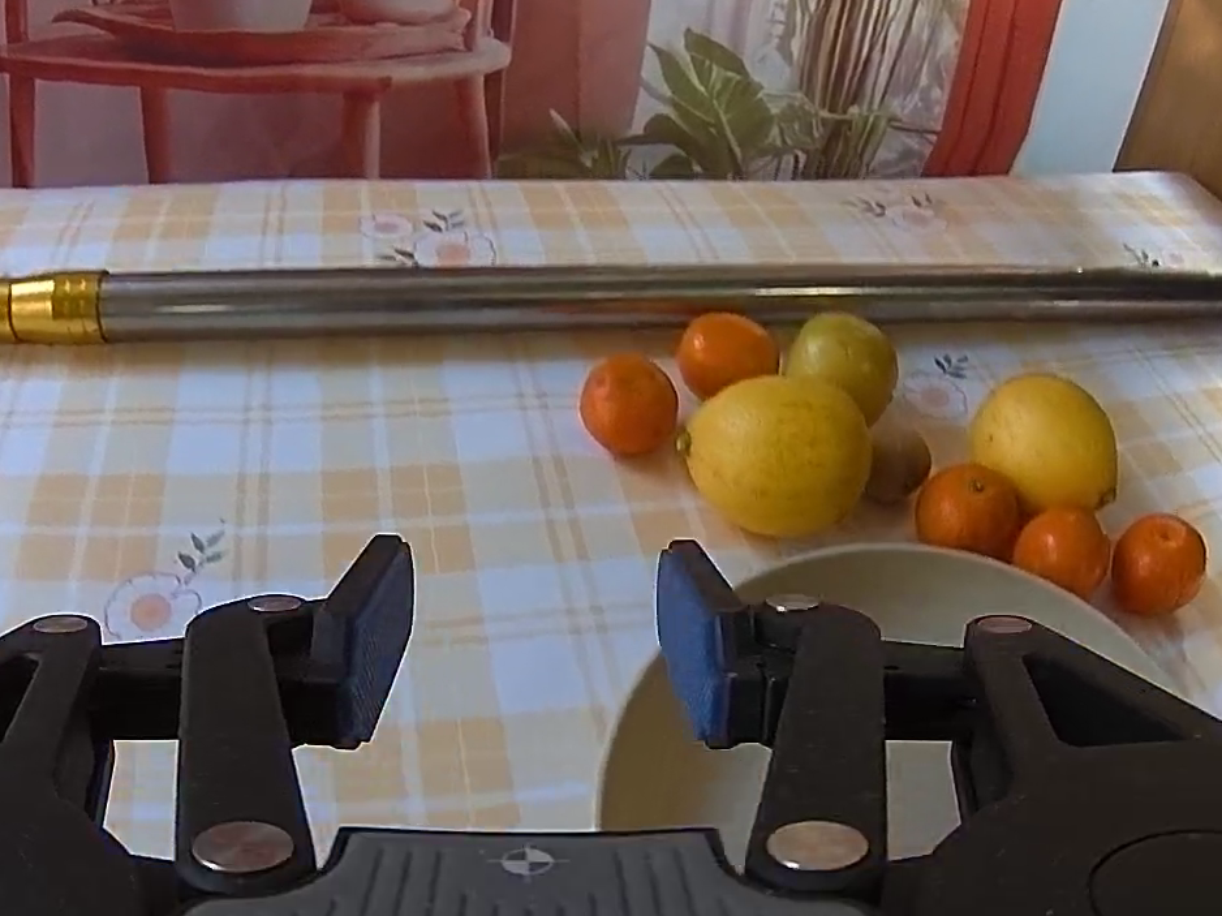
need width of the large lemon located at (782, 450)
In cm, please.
6.2 cm.

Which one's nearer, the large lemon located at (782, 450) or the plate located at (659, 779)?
The plate.

